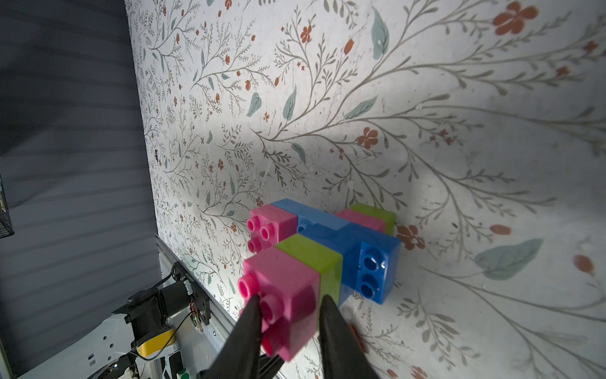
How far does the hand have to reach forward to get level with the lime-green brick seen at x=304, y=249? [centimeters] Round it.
It's 2 cm.
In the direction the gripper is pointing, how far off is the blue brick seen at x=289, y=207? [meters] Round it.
Still 0.08 m.
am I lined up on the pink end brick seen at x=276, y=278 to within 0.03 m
yep
